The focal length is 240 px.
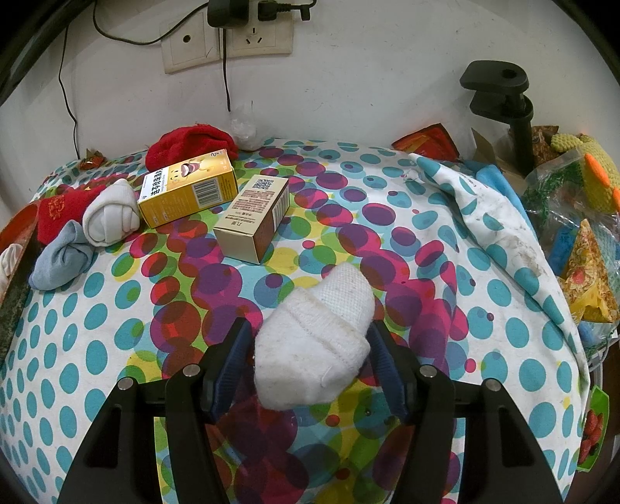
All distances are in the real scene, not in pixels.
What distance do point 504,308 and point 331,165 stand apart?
0.20 m

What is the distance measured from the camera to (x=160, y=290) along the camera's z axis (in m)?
0.14

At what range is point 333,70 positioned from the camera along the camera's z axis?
20.1 cm

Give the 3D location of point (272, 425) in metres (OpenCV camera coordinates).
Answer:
(-0.017, 0.076, 0.092)

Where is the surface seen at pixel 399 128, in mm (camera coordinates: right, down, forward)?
(112, -166, 248)

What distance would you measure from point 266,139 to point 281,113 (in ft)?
0.12

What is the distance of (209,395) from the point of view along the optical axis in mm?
63

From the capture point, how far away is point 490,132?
21.6 centimetres

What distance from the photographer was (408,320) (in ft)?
0.41

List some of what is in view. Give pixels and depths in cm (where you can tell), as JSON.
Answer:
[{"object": "blue sock", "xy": [61, 256]}, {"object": "rolled white sock", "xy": [313, 341], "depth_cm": 8.7}, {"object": "white sock ball", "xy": [110, 214], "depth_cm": 13.7}, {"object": "tan box", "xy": [256, 217], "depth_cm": 13.7}, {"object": "spotted tablecloth", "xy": [426, 240], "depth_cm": 16.1}, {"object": "black clamp", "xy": [499, 100]}]

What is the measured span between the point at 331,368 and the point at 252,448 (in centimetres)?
5.8

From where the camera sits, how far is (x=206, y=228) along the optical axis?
0.17m

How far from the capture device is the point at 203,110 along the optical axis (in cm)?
24.4

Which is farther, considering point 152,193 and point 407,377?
point 152,193

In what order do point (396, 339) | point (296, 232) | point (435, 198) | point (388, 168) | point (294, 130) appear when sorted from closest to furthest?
point (396, 339)
point (296, 232)
point (435, 198)
point (388, 168)
point (294, 130)

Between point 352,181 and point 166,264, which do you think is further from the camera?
point 352,181

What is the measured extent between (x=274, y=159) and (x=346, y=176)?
0.08m

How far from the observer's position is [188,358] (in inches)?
4.34
